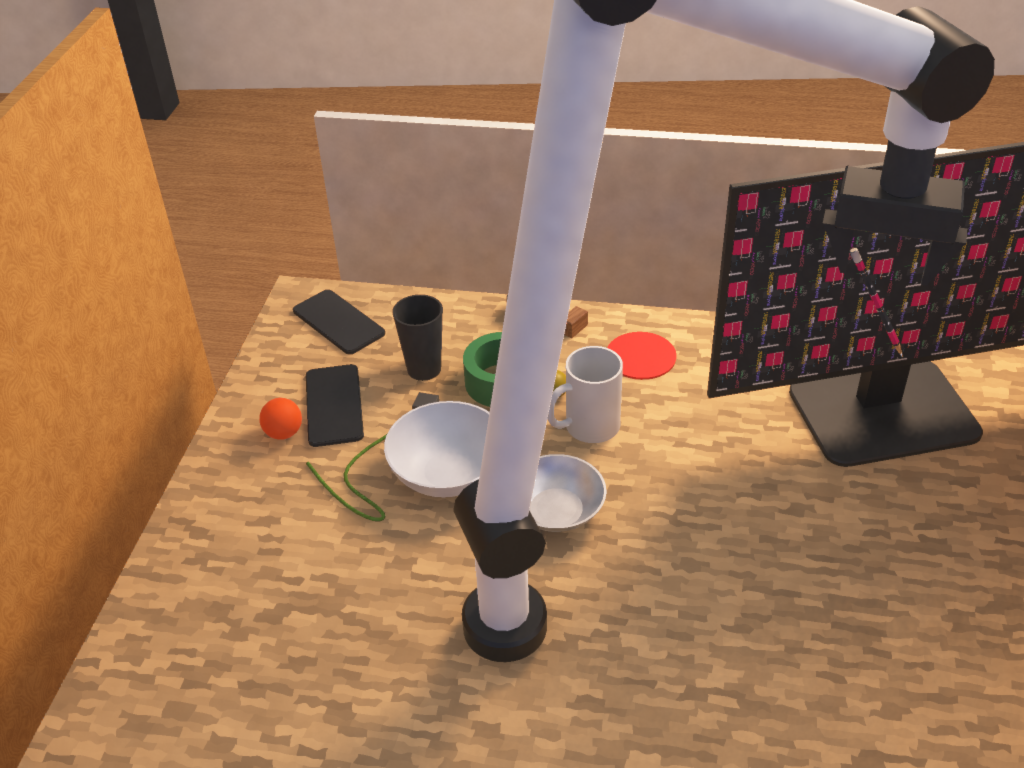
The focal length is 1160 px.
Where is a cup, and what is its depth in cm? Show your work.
Position in the image: (420, 334)
Opposite edges: (417, 295), (417, 379)
Apparent span = 379 - 295 = 84 px
Real span ≈ 12.0 cm
Distance = focal length · real span / apparent span = 1160 · 12.0 / 84 = 165.7 cm
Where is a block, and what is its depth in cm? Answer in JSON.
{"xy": [576, 321], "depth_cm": 171.2}
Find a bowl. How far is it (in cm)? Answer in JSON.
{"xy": [438, 447], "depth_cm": 155.9}
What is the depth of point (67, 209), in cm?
155.1
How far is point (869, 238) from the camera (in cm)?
136.8
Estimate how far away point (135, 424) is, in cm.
180.0
